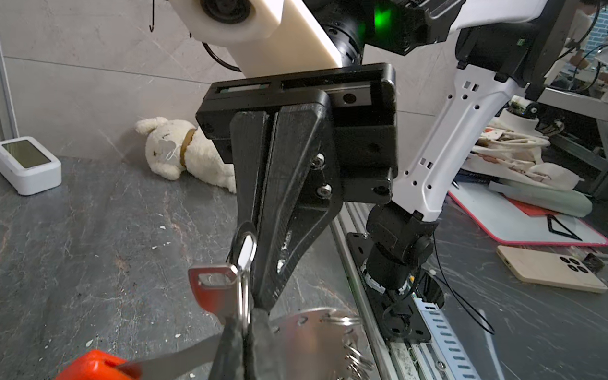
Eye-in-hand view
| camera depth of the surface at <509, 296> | 63.9 centimeters |
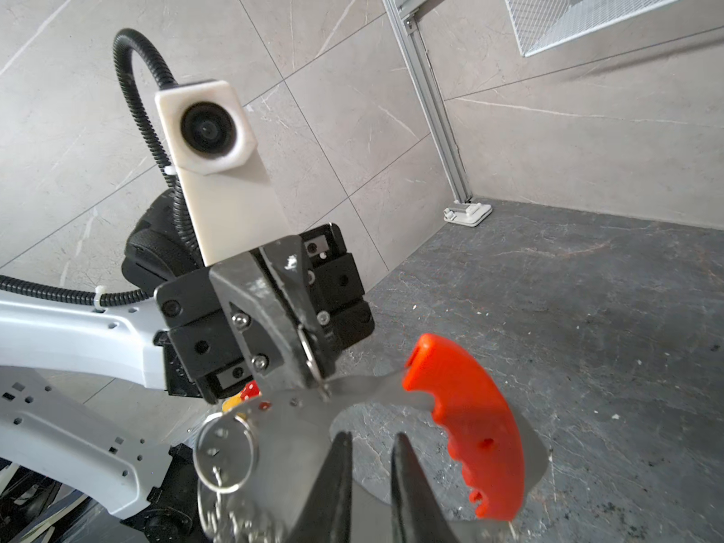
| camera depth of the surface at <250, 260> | 14.4 centimeters |
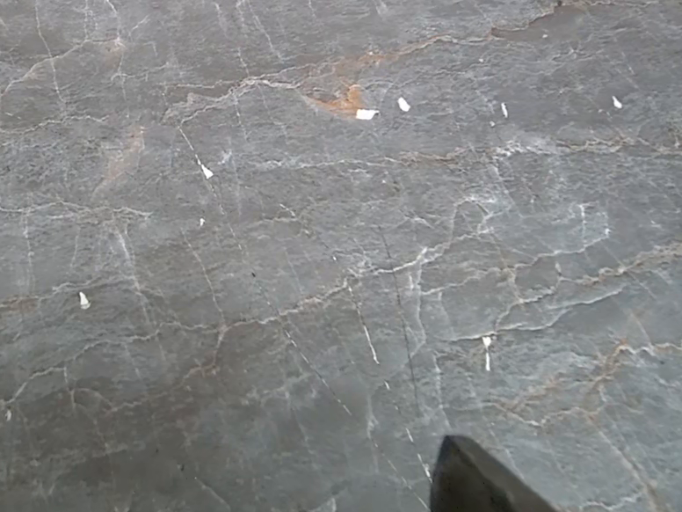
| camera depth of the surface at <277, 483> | 15.2 centimeters |
